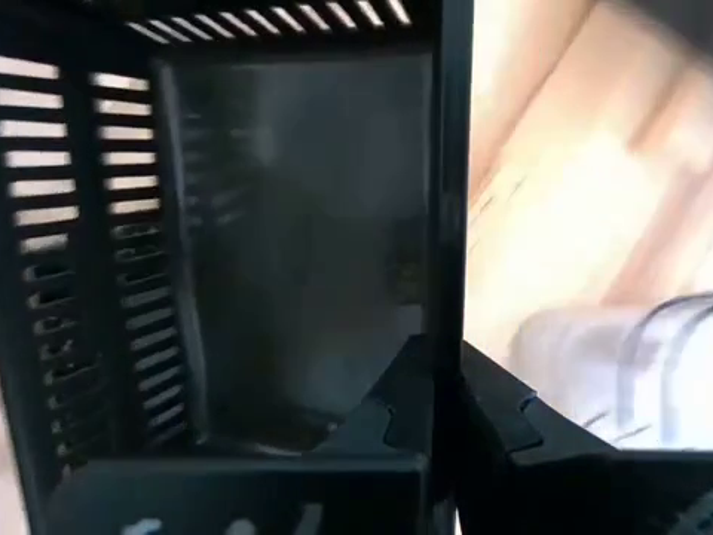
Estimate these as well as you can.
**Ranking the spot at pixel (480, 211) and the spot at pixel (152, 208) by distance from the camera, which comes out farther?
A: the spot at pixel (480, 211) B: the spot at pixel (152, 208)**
A

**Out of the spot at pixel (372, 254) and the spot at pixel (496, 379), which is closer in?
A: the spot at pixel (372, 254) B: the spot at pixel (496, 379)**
B

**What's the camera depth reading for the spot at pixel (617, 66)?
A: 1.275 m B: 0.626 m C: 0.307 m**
C

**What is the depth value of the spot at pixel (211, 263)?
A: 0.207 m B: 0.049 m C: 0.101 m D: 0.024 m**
A

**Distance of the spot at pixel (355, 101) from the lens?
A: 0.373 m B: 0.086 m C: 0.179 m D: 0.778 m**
C

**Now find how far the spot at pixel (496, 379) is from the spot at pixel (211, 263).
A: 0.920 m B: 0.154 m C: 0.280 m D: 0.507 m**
B

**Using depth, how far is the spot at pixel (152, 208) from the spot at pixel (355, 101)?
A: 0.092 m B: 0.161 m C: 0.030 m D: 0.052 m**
A

